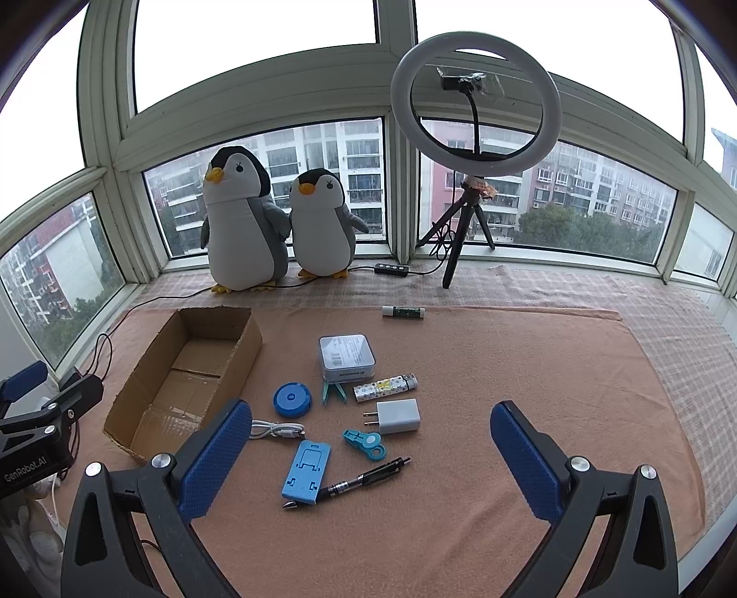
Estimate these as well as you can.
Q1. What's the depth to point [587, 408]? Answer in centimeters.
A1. Looks like 30.4 centimeters.

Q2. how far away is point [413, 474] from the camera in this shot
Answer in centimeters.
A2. Depth: 27.5 centimeters.

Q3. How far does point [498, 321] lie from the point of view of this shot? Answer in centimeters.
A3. That's 45.4 centimeters.

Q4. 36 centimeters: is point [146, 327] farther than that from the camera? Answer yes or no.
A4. Yes.

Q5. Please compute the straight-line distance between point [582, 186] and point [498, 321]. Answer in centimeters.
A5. Looks like 45.8 centimeters.

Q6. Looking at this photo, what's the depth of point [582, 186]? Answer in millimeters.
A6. Its depth is about 501 millimeters.

